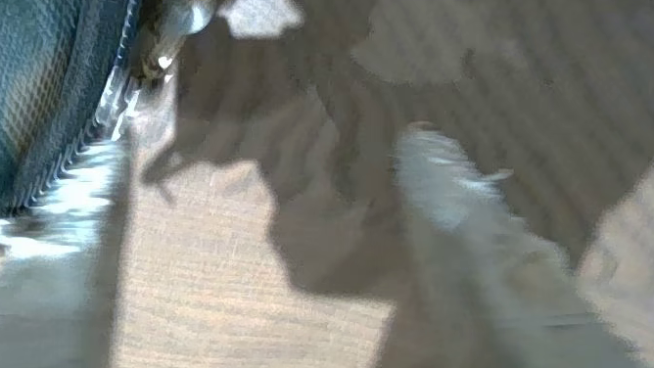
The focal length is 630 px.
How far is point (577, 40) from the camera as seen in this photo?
0.313 metres

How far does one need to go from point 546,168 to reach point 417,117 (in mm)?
76

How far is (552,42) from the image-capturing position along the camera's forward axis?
0.311 meters

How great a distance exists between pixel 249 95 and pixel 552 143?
0.152 metres

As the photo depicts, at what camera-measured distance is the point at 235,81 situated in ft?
0.943

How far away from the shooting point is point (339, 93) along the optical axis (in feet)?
0.981

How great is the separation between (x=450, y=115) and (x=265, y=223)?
104 mm

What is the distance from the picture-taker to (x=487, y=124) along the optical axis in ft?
1.055

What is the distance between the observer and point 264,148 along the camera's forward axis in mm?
304

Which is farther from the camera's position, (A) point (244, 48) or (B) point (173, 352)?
(B) point (173, 352)

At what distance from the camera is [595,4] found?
1.012 ft

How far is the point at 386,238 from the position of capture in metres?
0.336

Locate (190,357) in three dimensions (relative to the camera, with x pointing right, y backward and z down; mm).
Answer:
(-78, -350, 99)

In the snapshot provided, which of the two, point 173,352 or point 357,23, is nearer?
point 357,23

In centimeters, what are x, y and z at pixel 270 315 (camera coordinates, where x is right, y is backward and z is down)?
(-3.2, -34.6, 7.2)

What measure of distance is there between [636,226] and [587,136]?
0.210 ft

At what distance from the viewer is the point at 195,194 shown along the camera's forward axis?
307mm

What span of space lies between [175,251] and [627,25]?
0.785 ft

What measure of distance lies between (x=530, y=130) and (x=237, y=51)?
149 mm

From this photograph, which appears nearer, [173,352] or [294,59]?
[294,59]

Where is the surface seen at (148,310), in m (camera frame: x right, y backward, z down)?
(-0.098, -0.332, 0.069)
